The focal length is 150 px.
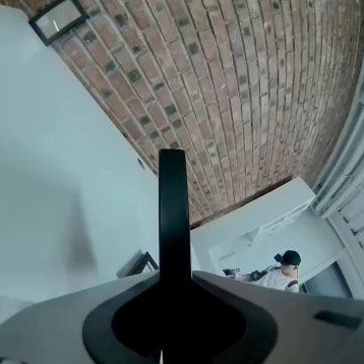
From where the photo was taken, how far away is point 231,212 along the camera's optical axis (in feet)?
4.771

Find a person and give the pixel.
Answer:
[284, 273]

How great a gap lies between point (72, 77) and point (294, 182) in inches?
71.78

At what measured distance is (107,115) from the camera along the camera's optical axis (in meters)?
0.557

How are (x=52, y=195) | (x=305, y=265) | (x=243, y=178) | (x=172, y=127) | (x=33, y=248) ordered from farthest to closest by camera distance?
1. (x=305, y=265)
2. (x=243, y=178)
3. (x=172, y=127)
4. (x=52, y=195)
5. (x=33, y=248)

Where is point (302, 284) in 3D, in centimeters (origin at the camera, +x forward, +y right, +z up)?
(175.3, 190.3, -153.3)

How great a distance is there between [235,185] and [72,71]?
1.247m

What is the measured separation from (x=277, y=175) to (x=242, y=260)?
143.6 centimetres

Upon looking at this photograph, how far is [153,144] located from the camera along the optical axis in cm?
73.7

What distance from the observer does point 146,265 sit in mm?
315

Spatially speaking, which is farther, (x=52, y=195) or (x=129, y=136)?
(x=129, y=136)

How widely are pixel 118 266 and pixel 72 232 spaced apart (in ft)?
0.344

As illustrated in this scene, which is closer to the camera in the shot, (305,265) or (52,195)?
(52,195)

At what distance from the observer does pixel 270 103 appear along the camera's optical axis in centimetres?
75.3

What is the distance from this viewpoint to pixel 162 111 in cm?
62.8

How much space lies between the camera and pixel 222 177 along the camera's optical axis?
1115 mm

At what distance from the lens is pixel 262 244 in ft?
6.984

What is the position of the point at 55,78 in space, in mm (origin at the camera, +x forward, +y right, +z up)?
(289, -321, 278)
